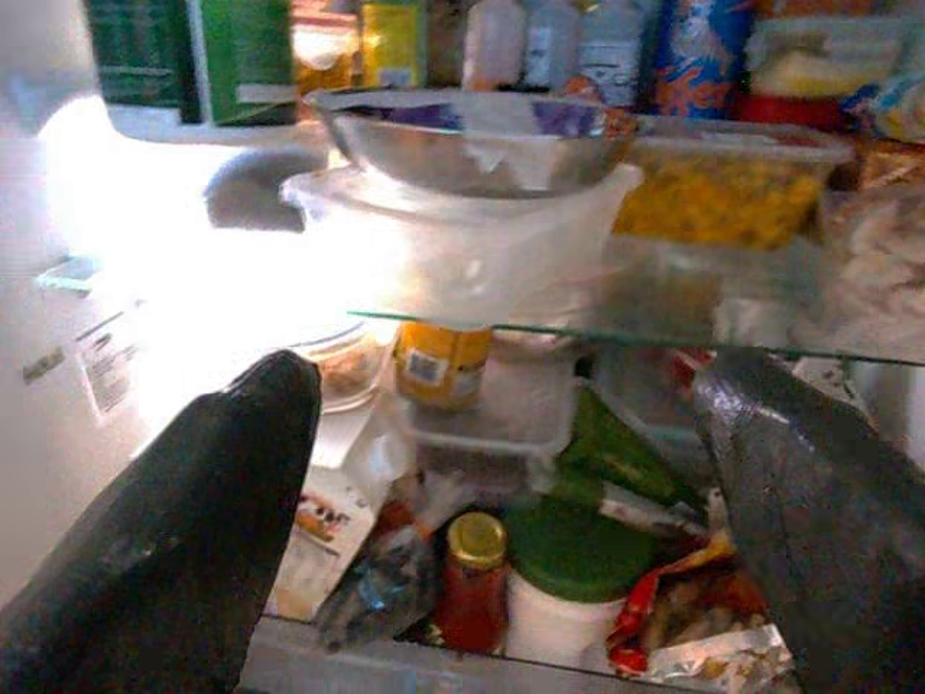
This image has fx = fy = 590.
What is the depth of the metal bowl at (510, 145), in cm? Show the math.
Physical span: about 12.2 cm
Edges: (332, 136), (625, 152)
Span in the image = sqrt((625 - 332)^2 + (152 - 136)^2) = 293 px
Distance from the camera = focal length * physical span / span in the image = 590 * 12.2 / 293 = 24.6 cm
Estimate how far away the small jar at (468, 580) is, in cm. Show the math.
Physical span: about 3.8 cm
Edges: (444, 576), (503, 587)
Span in the image = sqrt((503 - 444)^2 + (587 - 576)^2) = 60 px
Distance from the camera = focal length * physical span / span in the image = 590 * 3.8 / 60 = 37.4 cm
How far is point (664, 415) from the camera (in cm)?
43.0
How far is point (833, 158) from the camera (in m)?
0.321
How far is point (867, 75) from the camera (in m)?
0.386
